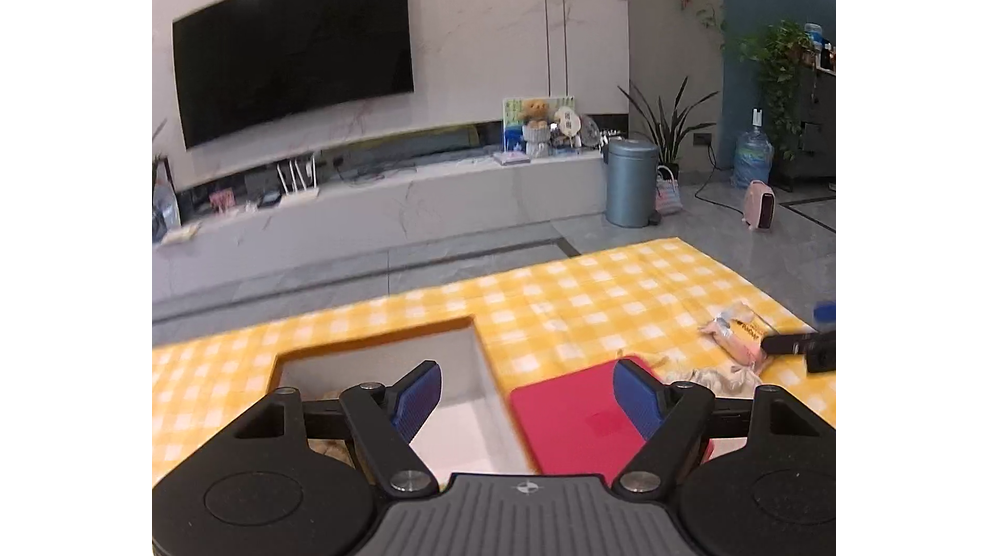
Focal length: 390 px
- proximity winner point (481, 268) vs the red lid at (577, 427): the red lid at (577, 427)
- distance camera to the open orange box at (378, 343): 379 millimeters
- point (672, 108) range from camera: 2088 millimeters
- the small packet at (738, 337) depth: 424 millimeters
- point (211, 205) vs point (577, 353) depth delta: 1235 millimeters
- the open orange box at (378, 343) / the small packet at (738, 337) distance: 425 millimeters
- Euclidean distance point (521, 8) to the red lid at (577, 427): 2009 millimeters
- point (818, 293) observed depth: 1181 millimeters
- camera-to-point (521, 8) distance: 1636 millimeters
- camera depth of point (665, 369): 444 millimeters
